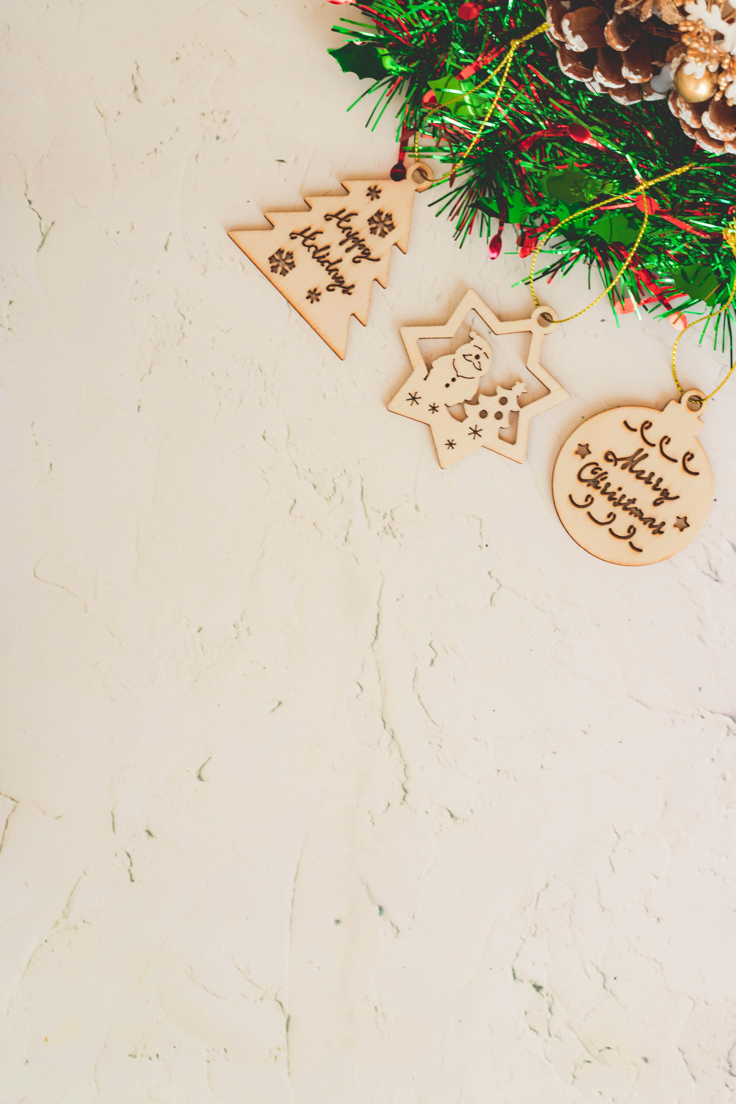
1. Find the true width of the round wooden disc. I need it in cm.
5.3 cm
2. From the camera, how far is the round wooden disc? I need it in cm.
26.3 cm
